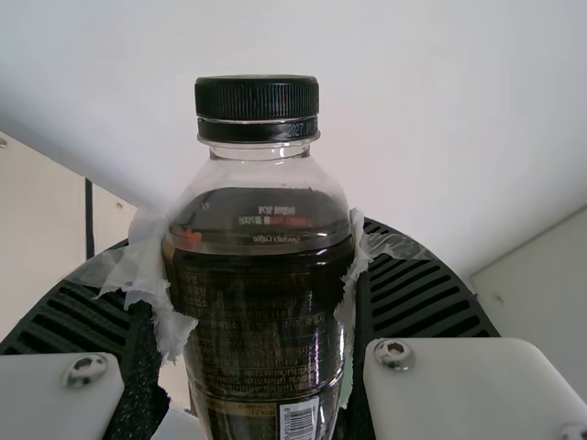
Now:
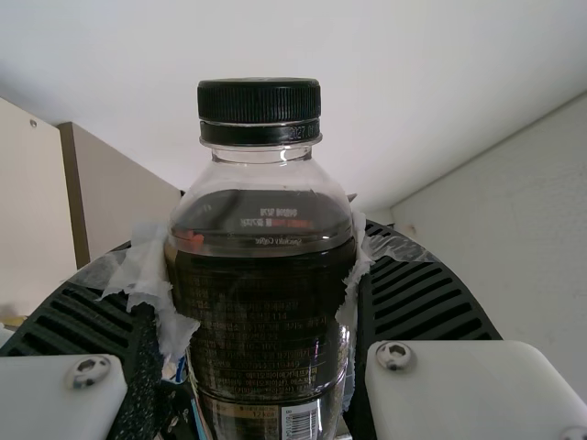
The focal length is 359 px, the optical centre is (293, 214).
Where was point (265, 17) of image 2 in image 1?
[353, 132]
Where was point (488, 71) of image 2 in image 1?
[569, 150]
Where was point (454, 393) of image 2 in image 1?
on the gripper
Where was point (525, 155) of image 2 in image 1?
out of view
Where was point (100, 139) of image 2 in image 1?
hidden
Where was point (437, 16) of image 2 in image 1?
[509, 112]
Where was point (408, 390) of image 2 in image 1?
on the gripper
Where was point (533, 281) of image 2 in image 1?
out of view
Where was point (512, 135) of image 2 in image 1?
out of view
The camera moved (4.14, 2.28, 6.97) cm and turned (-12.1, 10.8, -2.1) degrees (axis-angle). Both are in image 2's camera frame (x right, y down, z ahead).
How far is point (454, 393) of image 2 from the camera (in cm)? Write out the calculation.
Match in image 1: it moves with the camera, so can't triangulate
Depth ≈ 6.1 cm
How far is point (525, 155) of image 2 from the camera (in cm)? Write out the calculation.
Match in image 1: out of view, so can't triangulate
Depth ≈ 134.9 cm
